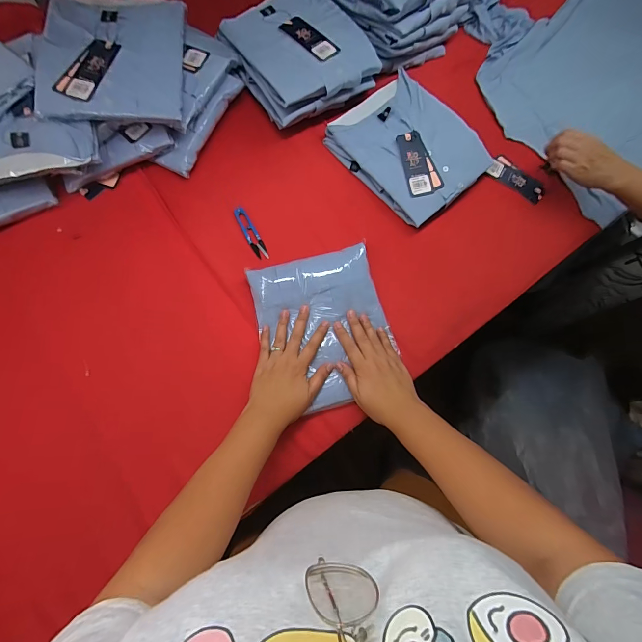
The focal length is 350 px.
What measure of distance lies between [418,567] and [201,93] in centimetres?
72.0

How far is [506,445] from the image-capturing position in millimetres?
966

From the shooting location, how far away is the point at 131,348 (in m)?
0.585

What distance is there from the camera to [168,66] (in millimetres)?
567

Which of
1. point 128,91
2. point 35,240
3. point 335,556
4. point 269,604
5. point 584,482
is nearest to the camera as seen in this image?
point 269,604

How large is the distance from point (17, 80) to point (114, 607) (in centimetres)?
73.2

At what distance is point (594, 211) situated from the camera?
67.4 cm

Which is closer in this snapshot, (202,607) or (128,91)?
(202,607)

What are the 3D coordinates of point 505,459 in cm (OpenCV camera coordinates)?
(50.8, 38.2, 95.7)

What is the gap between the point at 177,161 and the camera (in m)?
0.621

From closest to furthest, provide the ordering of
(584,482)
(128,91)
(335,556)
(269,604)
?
(269,604) → (335,556) → (128,91) → (584,482)

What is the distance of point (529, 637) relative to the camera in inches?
7.13

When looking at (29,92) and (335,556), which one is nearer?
(335,556)

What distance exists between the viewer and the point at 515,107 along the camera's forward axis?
28.12 inches

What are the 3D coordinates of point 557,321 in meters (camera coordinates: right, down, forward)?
(0.744, 0.002, 1.091)

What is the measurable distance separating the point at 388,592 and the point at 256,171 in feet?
2.109

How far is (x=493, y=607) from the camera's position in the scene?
0.653 ft

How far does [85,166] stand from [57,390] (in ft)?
1.197

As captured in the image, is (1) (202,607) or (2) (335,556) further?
(2) (335,556)

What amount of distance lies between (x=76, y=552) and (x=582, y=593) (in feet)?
1.955

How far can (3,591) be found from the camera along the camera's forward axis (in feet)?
1.545

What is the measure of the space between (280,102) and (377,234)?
0.282m

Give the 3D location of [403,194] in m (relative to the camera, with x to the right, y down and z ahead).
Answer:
(0.150, -0.230, 0.633)
